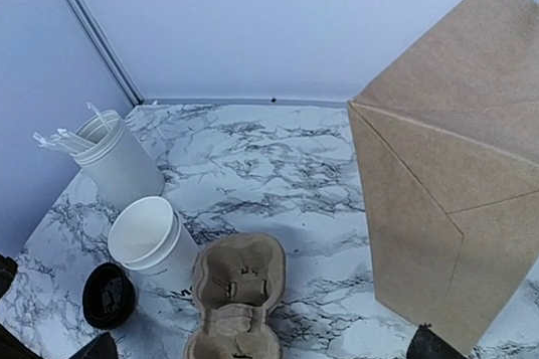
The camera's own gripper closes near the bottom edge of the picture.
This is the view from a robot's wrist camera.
What vertical correction in the tool frame aligns the tool tip with the paper bag near [470, 164]? A rough figure will do.
Looks like 3 centimeters up.
Tell me which way, left or right, the TCP should go for the paper bag near [470, 164].
Confirmed: right.
